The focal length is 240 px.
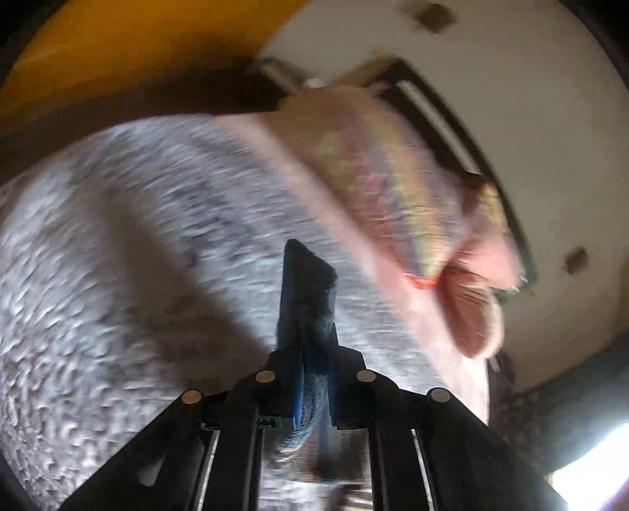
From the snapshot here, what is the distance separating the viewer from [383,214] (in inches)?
21.13

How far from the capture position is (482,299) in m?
0.82

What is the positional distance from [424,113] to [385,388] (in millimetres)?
1634

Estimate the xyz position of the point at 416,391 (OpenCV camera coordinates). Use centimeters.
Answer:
(25.1, 30.6, 49.5)

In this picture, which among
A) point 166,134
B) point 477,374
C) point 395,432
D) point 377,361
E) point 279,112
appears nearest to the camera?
point 395,432

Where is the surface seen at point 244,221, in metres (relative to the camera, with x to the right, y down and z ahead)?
(-0.111, -0.073, 0.367)

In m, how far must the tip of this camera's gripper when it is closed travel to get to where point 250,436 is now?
0.08

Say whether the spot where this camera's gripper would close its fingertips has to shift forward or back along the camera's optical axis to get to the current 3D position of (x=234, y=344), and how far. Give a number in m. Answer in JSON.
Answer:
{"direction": "forward", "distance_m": 0.139}

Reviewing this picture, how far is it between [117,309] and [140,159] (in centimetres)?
23.8

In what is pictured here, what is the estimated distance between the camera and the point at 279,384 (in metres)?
0.08

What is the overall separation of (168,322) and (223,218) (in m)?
0.18

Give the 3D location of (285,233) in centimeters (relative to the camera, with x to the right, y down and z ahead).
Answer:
(-5.0, -6.0, 42.3)

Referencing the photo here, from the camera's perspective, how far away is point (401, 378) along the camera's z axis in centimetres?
47.6

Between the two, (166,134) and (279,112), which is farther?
(279,112)

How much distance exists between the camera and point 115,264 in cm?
20.2

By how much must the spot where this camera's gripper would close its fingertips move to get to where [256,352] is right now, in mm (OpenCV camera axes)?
(-73, 73, 154)

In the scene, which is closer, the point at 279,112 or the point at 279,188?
the point at 279,188

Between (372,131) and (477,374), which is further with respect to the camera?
(477,374)

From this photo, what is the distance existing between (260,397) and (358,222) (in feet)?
2.03

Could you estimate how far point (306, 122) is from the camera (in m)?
0.52

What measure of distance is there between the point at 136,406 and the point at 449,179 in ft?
3.20

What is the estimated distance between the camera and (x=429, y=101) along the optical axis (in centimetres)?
111.7

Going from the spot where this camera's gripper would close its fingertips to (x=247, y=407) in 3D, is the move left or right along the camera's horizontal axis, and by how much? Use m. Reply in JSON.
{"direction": "left", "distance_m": 0.020}

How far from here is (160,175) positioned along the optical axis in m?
0.29

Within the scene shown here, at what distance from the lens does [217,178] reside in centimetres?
36.7

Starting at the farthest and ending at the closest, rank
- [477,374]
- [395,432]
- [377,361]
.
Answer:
1. [477,374]
2. [377,361]
3. [395,432]
